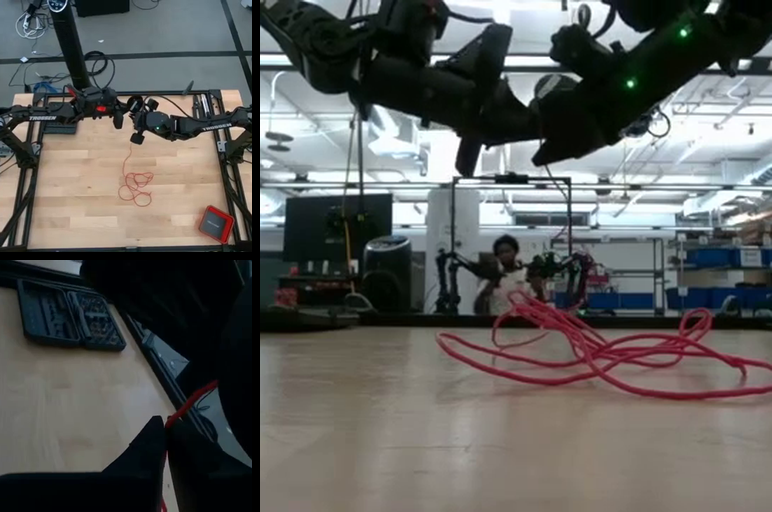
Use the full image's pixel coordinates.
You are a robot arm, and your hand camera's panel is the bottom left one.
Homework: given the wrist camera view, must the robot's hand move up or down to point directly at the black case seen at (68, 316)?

Up

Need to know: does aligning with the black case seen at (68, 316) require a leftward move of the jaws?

Yes

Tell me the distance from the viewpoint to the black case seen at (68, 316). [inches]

16.7 inches

